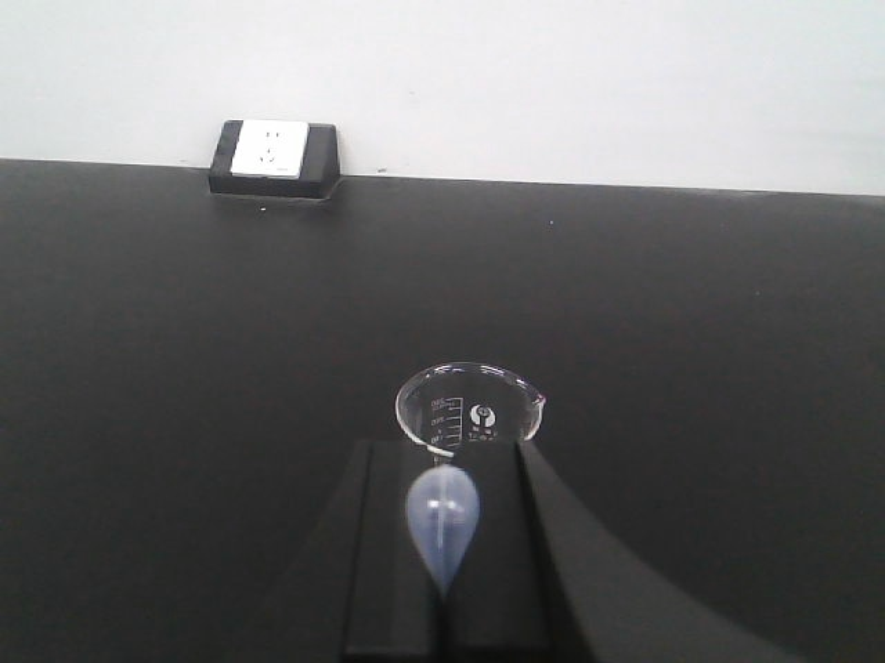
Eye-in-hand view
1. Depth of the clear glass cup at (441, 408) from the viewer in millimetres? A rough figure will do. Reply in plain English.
It's roughly 380 millimeters from the lens.
